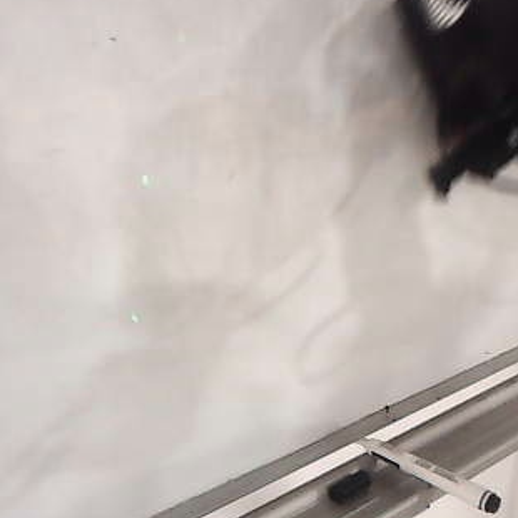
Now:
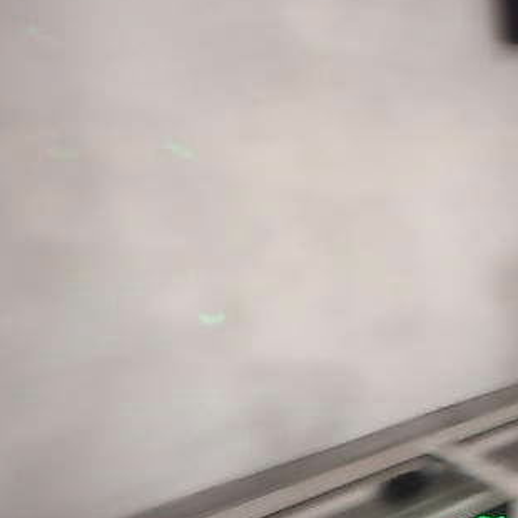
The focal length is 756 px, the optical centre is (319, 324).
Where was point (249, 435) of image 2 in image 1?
[204, 458]
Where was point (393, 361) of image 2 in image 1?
[334, 375]
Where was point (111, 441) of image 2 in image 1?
[75, 482]
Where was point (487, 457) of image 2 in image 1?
[419, 454]
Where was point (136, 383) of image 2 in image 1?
[98, 427]
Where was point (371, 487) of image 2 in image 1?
[320, 489]
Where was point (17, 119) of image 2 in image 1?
out of view
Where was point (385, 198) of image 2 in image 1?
[326, 230]
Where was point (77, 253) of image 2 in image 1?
[41, 315]
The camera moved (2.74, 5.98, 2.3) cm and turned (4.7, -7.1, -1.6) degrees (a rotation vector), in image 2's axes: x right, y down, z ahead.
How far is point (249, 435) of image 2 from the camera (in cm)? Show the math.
Same point in image 1: (204, 458)
Lens distortion: small
Corrected for the turn = (204, 458) rotated by (-4.7, 7.1, 1.6) degrees = (293, 519)
Parallax in y = 519 − 435 = 84 px
Pixels from centre = 519 − 324 = 195 px
Depth = (focal length × move down − pixels from centre × move ahead) / parallax = (756 × 5.98 − 195 × 2.3) / 84 = (4520.88 − 448.5) / 84 = 4072.38 / 84 = 48.5 cm
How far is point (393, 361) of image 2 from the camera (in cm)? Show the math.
Same point in image 1: (334, 375)
Lens distortion: small
Corrected for the turn = (334, 375) rotated by (-4.7, 7.1, 1.6) degrees = (427, 440)
Parallax in y = 440 − 361 = 79 px
Pixels from centre = 440 − 324 = 116 px
Depth = (focal length × move down − pixels from centre × move ahead) / parallax = (756 × 5.98 − 116 × 2.3) / 79 = (4520.88 − 266.8) / 79 = 4254.08 / 79 = 53.8 cm
